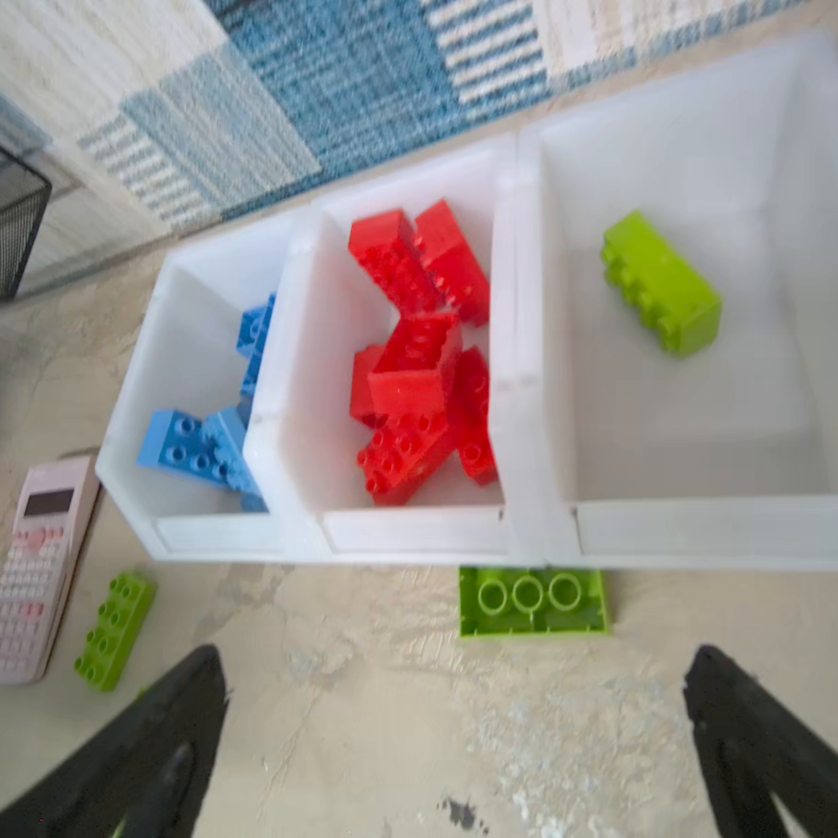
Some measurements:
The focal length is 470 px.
Toward the pink calculator: must the studs-up green lego @ (x=675, y=301) shift left or right in the frame?
Left
The pink calculator is the target. Does the studs-up green lego @ (x=675, y=301) need to go farther from the camera or closer to it to reach it? Answer with one word.
Farther
In the camera frame, which vertical direction should the end effector take to move away from the studs-up green lego @ (x=675, y=301): up or down?
Down
The pink calculator stays where it is. Does the studs-up green lego @ (x=675, y=301) need to move up or down in the image to get there?
Down
